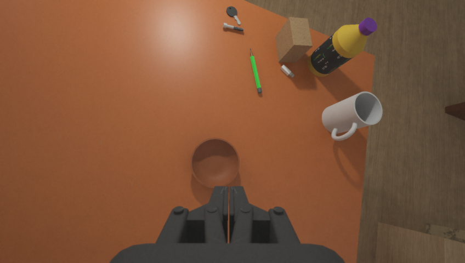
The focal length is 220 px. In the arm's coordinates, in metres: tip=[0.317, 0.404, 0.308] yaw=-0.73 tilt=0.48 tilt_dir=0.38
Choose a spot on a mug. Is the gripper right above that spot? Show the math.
Mug: pixel (348, 115)
Going straight down, the gripper lands at: (193, 181)
Gap right in the image ~ 0.312 m
Gap up in the image ~ 0.137 m
Image right, in the arm's axes = (cos(yaw), sin(yaw)) = (cos(-0.73), sin(-0.73)) = (0.745, -0.667)
Image up, in the arm's axes = (-sin(yaw), cos(yaw)) = (0.667, 0.745)
Move = gap right * image right + gap up * image up = 0.312 * (0.745, -0.667) + 0.137 * (0.667, 0.745) = (0.324, -0.106) m
Target = tip + move = (0.317, 0.404) + (0.324, -0.106) = (0.641, 0.298) m
Distance to move = sqrt(0.324**2 + (-0.106)**2) = 0.341 m
Lined up (within 0.02 m)? 0.341 >= 0.02, so no
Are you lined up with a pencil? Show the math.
Pencil: pixel (255, 72)
Going straight down, the gripper lands at: (193, 181)
Gap right in the image ~ 0.133 m
Gap up in the image ~ 0.248 m
Image right, in the arm's axes = (cos(yaw), sin(yaw)) = (cos(-0.73), sin(-0.73)) = (0.745, -0.667)
Image up, in the arm's axes = (-sin(yaw), cos(yaw)) = (0.667, 0.745)
Move = gap right * image right + gap up * image up = 0.133 * (0.745, -0.667) + 0.248 * (0.667, 0.745) = (0.265, 0.096) m
Target = tip + move = (0.317, 0.404) + (0.265, 0.096) = (0.582, 0.500) m
Distance to move = sqrt(0.265**2 + 0.096**2) = 0.282 m
Lined up (within 0.02 m)? 0.282 >= 0.02, so no
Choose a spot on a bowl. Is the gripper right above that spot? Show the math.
Bowl: pixel (215, 163)
Going straight down, the gripper lands at: (193, 181)
Gap right in the image ~ 0.043 m
Gap up in the image ~ 0.037 m
Image right, in the arm's axes = (cos(yaw), sin(yaw)) = (cos(-0.73), sin(-0.73)) = (0.745, -0.667)
Image up, in the arm's axes = (-sin(yaw), cos(yaw)) = (0.667, 0.745)
Move = gap right * image right + gap up * image up = 0.043 * (0.745, -0.667) + 0.037 * (0.667, 0.745) = (0.057, -0.001) m
Target = tip + move = (0.317, 0.404) + (0.057, -0.001) = (0.374, 0.403) m
Distance to move = sqrt(0.057**2 + (-0.001)**2) = 0.057 m
Lined up (within 0.02 m)? 0.057 >= 0.02, so no
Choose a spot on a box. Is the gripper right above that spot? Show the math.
Box: pixel (293, 40)
Going straight down, the gripper lands at: (193, 181)
Gap right in the image ~ 0.197 m
Gap up in the image ~ 0.300 m
Image right, in the arm's axes = (cos(yaw), sin(yaw)) = (cos(-0.73), sin(-0.73)) = (0.745, -0.667)
Image up, in the arm's axes = (-sin(yaw), cos(yaw)) = (0.667, 0.745)
Move = gap right * image right + gap up * image up = 0.197 * (0.745, -0.667) + 0.300 * (0.667, 0.745) = (0.347, 0.092) m
Target = tip + move = (0.317, 0.404) + (0.347, 0.092) = (0.664, 0.496) m
Distance to move = sqrt(0.347**2 + 0.092**2) = 0.359 m
Lined up (within 0.02 m)? 0.359 >= 0.02, so no
